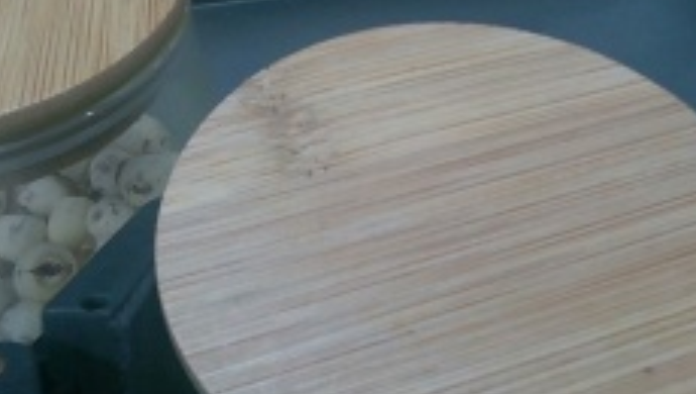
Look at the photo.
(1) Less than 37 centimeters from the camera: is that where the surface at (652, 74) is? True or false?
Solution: true
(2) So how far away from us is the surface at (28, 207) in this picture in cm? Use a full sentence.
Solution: The surface at (28, 207) is at a depth of 9.0 centimeters.
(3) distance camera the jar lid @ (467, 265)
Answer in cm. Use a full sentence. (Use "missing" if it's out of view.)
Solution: By my estimate, the jar lid @ (467, 265) is 5.8 centimeters from the camera.
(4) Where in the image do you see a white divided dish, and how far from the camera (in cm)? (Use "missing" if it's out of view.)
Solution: missing
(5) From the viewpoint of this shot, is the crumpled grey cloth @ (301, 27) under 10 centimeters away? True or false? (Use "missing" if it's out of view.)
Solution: missing
